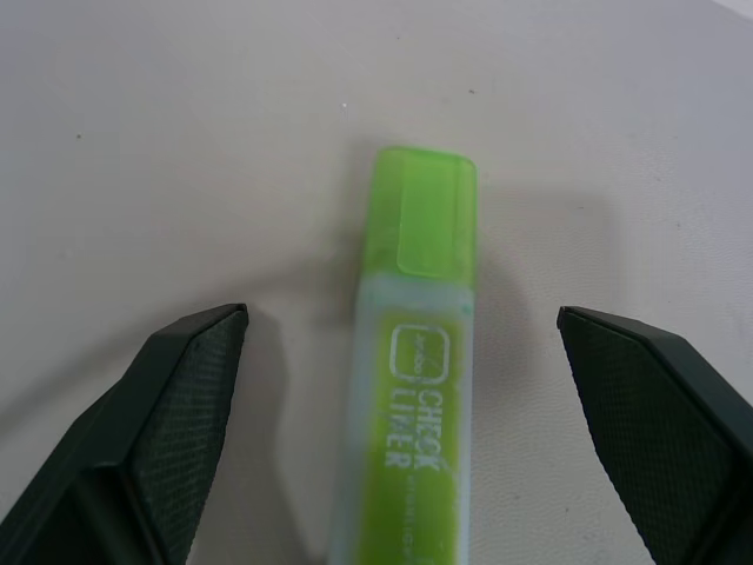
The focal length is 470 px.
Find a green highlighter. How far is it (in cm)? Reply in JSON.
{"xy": [411, 390], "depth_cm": 8.5}
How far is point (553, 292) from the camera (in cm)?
11.6
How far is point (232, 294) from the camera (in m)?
0.10
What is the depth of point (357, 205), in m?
0.12
